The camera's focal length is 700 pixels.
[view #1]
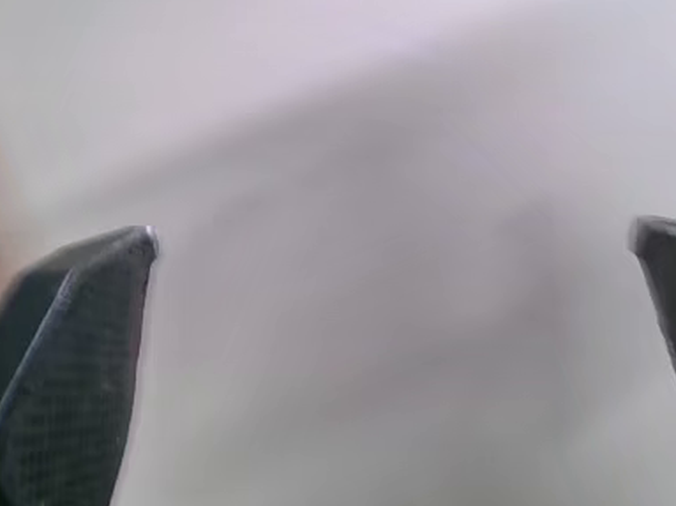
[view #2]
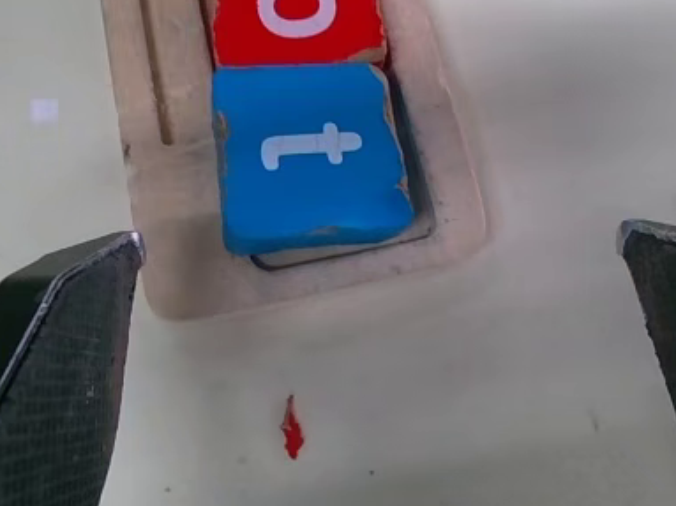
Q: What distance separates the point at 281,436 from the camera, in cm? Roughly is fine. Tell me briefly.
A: Estimated at 12 cm.
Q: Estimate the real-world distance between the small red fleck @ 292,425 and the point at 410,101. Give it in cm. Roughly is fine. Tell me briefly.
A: Somewhere around 6 cm.
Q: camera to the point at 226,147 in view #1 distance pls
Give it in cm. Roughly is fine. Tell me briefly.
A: 17 cm, roughly.
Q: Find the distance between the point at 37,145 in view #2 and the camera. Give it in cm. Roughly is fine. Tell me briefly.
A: It's 13 cm away.
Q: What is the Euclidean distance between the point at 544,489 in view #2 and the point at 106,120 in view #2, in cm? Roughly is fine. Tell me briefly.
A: They're about 11 cm apart.
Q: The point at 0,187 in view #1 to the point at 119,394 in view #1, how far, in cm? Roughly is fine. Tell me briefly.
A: About 10 cm.
